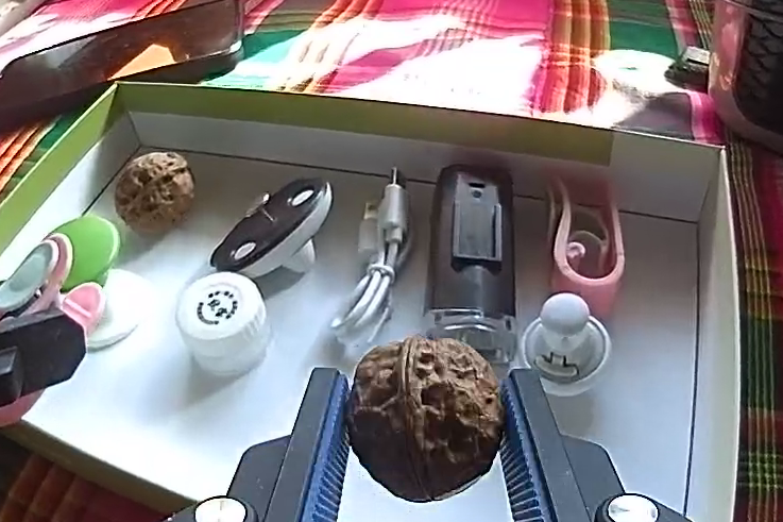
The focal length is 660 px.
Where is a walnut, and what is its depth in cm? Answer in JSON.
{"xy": [424, 410], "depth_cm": 10.4}
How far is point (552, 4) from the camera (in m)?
0.346
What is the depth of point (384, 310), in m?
0.199
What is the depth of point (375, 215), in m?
0.229
